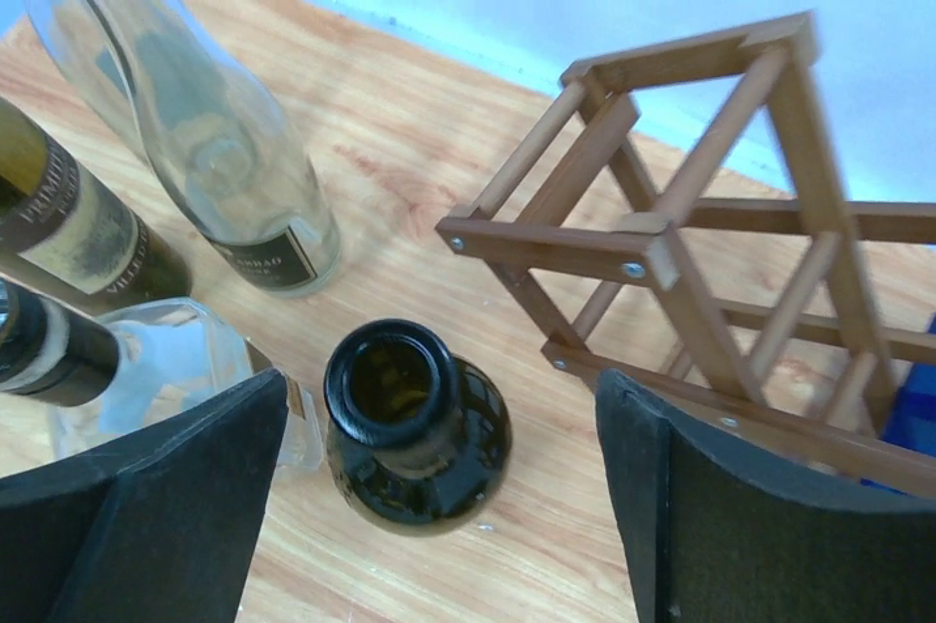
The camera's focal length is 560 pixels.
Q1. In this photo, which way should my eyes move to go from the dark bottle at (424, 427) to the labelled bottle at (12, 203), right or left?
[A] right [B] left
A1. B

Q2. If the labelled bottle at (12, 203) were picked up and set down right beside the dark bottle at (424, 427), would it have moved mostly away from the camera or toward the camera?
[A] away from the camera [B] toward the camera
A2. B

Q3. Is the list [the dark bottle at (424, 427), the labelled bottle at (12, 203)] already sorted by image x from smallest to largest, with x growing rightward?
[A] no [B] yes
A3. A

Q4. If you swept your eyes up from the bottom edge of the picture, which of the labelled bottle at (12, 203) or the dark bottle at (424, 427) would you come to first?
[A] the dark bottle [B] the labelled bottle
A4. A

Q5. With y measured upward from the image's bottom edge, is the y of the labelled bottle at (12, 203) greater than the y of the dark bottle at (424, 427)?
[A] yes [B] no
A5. A

